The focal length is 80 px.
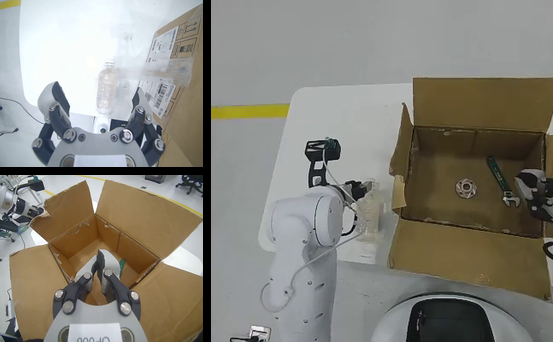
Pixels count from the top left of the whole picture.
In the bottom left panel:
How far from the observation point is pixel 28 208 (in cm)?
25.7

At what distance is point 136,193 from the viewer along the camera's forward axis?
198 mm

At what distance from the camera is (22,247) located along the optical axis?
1.403 m

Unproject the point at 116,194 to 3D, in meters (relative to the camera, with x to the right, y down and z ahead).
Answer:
(0.055, -0.195, 0.232)

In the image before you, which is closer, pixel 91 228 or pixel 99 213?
pixel 99 213

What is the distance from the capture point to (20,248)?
4.582 ft

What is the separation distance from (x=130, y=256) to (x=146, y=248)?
0.095 metres

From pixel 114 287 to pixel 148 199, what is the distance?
23.5 centimetres

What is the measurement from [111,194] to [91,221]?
0.455ft

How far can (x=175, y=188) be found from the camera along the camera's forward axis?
163.2cm

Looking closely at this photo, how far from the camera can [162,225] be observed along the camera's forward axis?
0.177 m

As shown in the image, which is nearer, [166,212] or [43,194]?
[166,212]

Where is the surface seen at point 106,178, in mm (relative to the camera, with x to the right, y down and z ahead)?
(233, -2400, 2237)

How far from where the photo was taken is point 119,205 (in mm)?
239

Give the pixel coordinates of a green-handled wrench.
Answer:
(120,266)

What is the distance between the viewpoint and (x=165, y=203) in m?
0.161

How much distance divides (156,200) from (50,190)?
11.885 feet

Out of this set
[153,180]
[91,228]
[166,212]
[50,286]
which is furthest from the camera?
[153,180]
